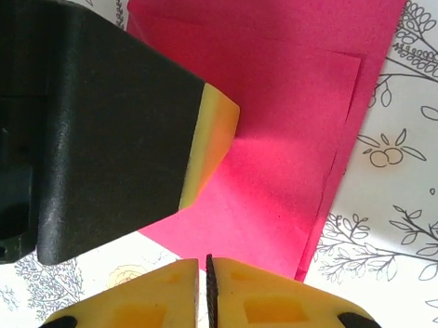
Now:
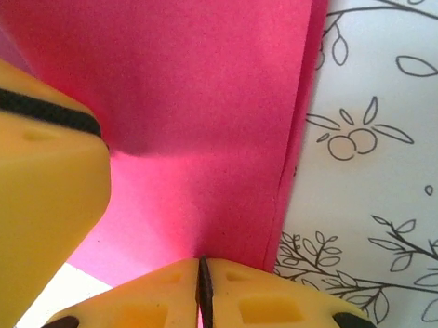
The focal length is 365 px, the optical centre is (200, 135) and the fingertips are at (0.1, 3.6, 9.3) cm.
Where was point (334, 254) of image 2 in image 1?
[364, 230]
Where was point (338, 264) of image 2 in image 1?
[366, 237]
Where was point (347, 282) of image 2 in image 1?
[370, 251]
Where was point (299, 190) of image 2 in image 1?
[347, 184]
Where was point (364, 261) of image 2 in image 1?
[384, 236]
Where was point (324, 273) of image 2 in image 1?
[355, 244]
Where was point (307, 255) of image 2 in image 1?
[344, 230]
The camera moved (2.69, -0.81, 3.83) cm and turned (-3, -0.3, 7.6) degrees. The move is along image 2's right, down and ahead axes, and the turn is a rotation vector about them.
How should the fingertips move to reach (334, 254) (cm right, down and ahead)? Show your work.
In image 1: (364, 230)
Lens distortion: small
Without the rotation = (364, 230) rotated by (3, 0.3, -7.6) degrees = (374, 188)
Shift in y = 188 - 254 = -66 px
Pixels from centre = 188 - 135 = 53 px
Depth = (focal length * move down - pixels from centre * move ahead) / shift = (365 * (-0.81) - 53 * 3.83) / (-66) = (-295.65 - 202.99) / (-66) = -498.64 / (-66) = 7.6 cm
Right of the camera = (x - centre x) * depth / focal length = (334 - 200) * 7.6 / 365 = 2.8 cm
Down from the camera = (y - centre y) * depth / focal length = (254 - 135) * 7.6 / 365 = 2.5 cm
From the fingertips = (right, down, depth) - fingertips = (2.8, 2.5, 7.6) - (0.1, 3.6, 9.3) = (2.7, -1.1, -1.7) cm
If I closed now, would that point be between the fingertips? maybe
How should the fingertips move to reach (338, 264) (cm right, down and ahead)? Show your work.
In image 1: (366, 237)
Lens distortion: small
Without the rotation = (366, 237) rotated by (3, 0.3, -7.6) degrees = (377, 194)
Shift in y = 194 - 264 = -70 px
Pixels from centre = 194 - 135 = 59 px
Depth = (focal length * move down - pixels from centre * move ahead) / shift = (365 * (-0.81) - 59 * 3.83) / (-70) = (-295.65 - 225.97) / (-70) = -521.62 / (-70) = 7.5 cm
Right of the camera = (x - centre x) * depth / focal length = (338 - 200) * 7.5 / 365 = 2.8 cm
Down from the camera = (y - centre y) * depth / focal length = (264 - 135) * 7.5 / 365 = 2.7 cm
From the fingertips = (right, down, depth) - fingertips = (2.8, 2.7, 7.5) - (0.1, 3.6, 9.3) = (2.7, -0.9, -1.8) cm
If I closed now, would that point be between the fingertips? maybe
